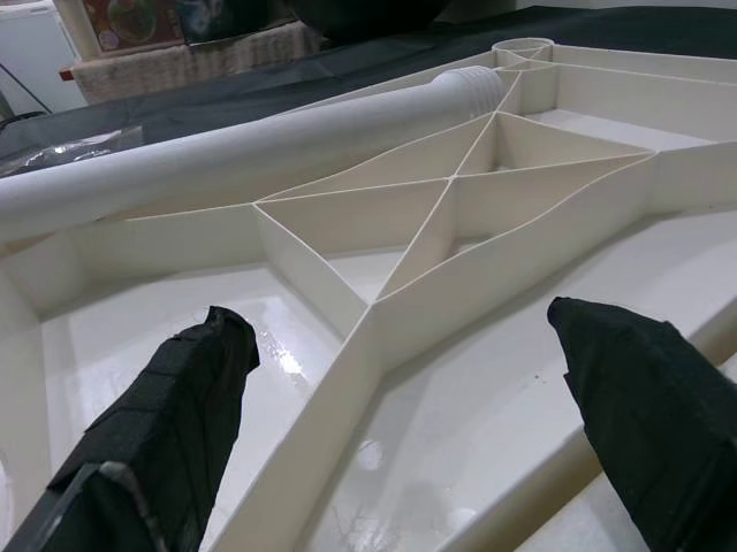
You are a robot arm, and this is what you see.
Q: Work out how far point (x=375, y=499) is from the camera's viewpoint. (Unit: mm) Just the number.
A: 137
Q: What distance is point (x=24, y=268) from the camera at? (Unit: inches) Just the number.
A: 8.7
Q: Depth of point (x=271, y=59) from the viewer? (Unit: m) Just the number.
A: 0.951
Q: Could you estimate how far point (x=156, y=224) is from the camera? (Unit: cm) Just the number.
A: 23.2
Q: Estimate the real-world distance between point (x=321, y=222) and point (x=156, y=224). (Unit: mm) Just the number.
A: 83
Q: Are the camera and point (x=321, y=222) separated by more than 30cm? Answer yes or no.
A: no
